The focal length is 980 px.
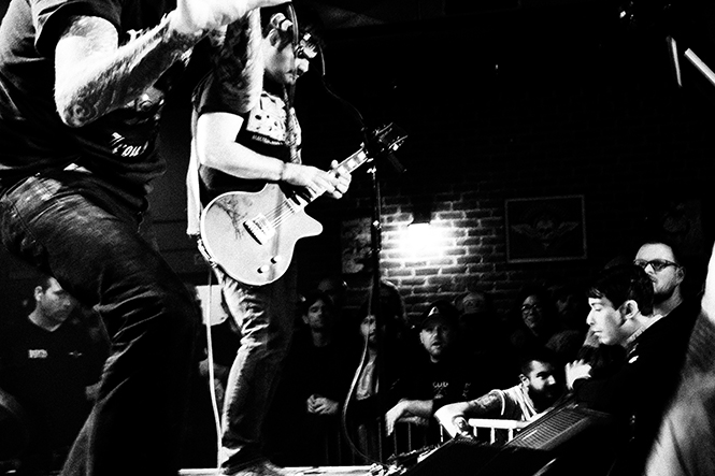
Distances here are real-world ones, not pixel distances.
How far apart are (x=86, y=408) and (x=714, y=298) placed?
6332 mm

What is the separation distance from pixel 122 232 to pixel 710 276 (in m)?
1.19

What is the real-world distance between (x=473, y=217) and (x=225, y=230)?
5.28m

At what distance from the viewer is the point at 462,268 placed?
29.0ft

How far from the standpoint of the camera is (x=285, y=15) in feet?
11.8

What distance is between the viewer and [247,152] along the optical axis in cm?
376

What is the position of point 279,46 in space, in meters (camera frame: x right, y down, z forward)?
(-0.29, -0.73, 3.81)

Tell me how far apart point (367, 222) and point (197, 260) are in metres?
1.63

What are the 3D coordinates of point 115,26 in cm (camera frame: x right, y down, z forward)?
(-46, -41, 196)

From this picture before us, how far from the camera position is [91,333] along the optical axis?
272 inches

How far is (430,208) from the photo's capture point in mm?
9042

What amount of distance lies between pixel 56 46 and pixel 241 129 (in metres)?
1.95

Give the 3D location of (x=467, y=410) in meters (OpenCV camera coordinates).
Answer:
(0.53, 0.84, 4.72)

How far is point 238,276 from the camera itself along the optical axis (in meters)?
3.77

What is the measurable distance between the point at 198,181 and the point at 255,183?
0.71 feet

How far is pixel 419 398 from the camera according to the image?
6.12 metres

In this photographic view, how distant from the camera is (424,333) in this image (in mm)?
6456

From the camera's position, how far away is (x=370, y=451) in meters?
5.59
